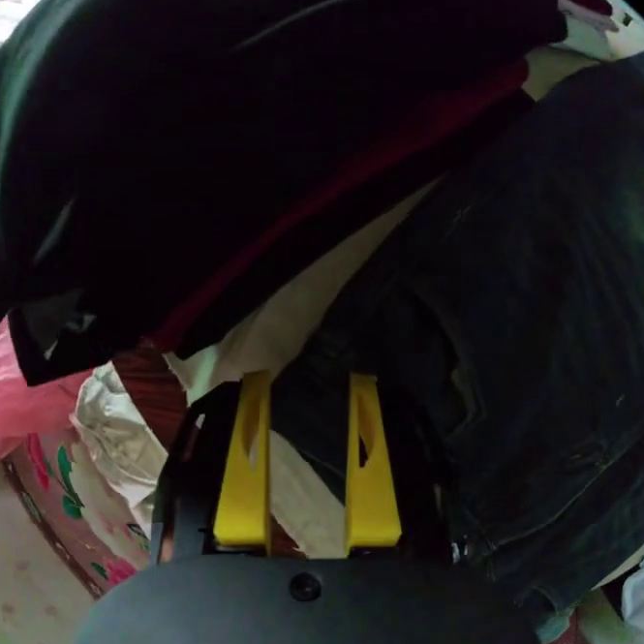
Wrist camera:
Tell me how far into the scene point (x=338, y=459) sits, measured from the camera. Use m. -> About 0.241 m.
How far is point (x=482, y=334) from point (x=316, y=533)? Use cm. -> About 30.3 cm, straight-line.
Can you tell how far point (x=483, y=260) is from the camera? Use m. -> Roughly 0.213 m.
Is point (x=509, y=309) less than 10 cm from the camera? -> no
